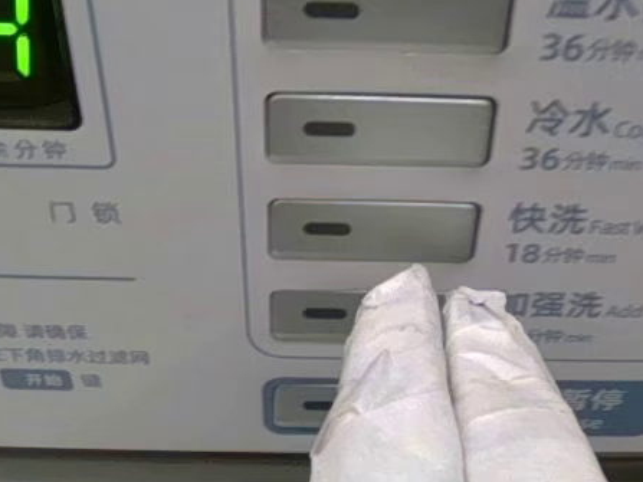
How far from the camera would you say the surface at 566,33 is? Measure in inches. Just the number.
5
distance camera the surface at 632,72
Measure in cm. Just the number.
12
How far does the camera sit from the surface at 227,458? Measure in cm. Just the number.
16
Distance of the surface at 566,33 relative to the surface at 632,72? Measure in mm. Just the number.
11
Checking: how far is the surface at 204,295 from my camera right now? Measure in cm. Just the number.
14
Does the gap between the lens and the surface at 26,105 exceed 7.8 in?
nope
